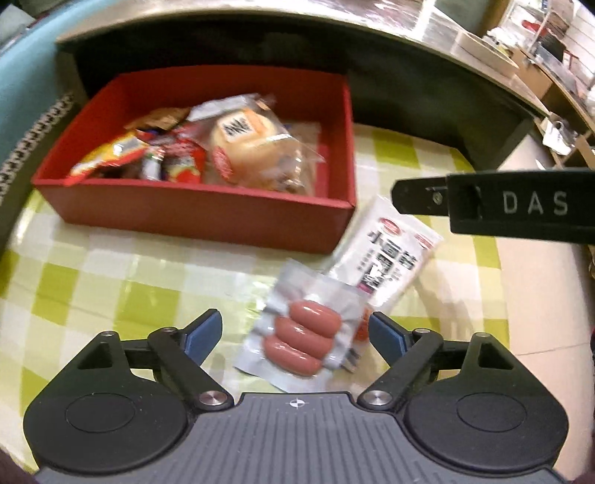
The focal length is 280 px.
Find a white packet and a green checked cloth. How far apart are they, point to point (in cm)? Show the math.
White packet: pixel (298, 283), depth ≈ 18.9 cm
Green checked cloth: pixel (71, 283), depth ≈ 19.6 cm
Gap across the image ≈ 21.2 cm
Depth gap = 19.6 − 18.9 = 0.7 cm
Total distance = √(gap across the image² + depth gap²) = √(21.2² + 0.7²) = 21.2 cm
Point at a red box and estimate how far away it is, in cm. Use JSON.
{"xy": [238, 216], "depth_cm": 19.3}
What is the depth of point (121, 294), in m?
0.20
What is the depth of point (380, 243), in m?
0.22
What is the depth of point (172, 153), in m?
0.24
